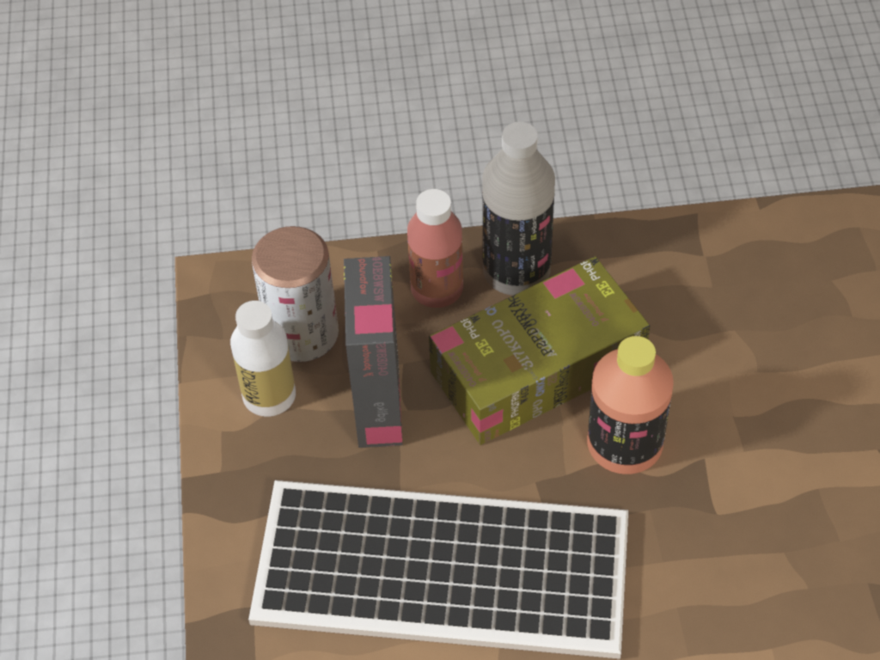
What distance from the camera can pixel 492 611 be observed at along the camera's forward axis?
1.372 metres

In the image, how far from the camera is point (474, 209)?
2.840 meters

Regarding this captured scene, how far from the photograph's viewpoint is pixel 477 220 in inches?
111.28

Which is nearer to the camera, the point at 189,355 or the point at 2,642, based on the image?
the point at 189,355

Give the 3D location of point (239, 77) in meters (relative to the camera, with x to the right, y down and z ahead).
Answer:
(-0.357, -0.449, 3.023)

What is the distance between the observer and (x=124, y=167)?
114.59 inches

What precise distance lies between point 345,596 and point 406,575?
5.3cm

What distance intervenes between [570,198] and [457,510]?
148.2 centimetres

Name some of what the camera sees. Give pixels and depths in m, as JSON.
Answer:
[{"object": "box", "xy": [372, 351], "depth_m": 1.358}]

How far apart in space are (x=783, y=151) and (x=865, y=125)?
158 millimetres

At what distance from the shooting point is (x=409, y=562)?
1399mm

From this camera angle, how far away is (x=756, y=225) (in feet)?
5.284

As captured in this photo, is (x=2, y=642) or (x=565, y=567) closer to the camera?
(x=565, y=567)

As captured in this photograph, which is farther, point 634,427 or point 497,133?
point 497,133

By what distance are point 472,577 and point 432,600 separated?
38 mm

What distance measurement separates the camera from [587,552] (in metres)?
1.402

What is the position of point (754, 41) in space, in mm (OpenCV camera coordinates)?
(562, -516, 3043)

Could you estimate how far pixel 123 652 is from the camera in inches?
94.50
